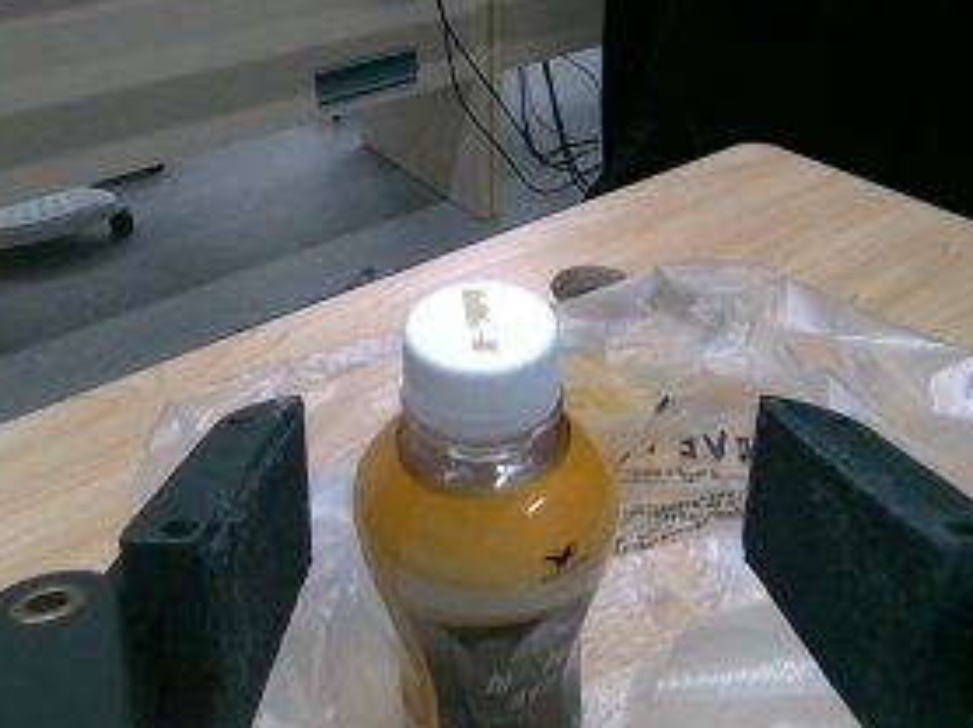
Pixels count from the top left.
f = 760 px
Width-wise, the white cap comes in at 2.8 centimeters.
